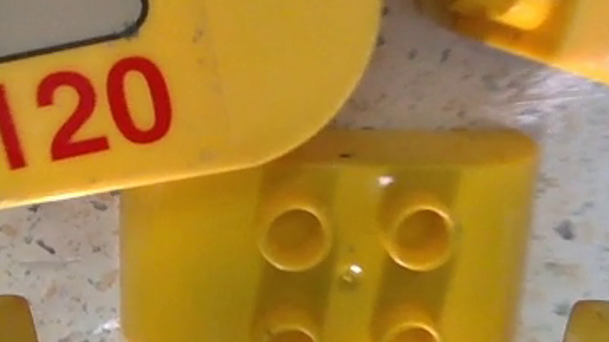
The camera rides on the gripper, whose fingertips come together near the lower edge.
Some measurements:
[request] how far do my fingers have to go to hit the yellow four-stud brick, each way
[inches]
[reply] 0.2 inches right, 0.6 inches up, 0.0 inches back
